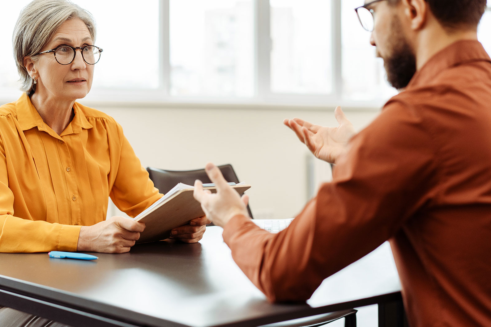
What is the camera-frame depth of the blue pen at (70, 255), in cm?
132.2
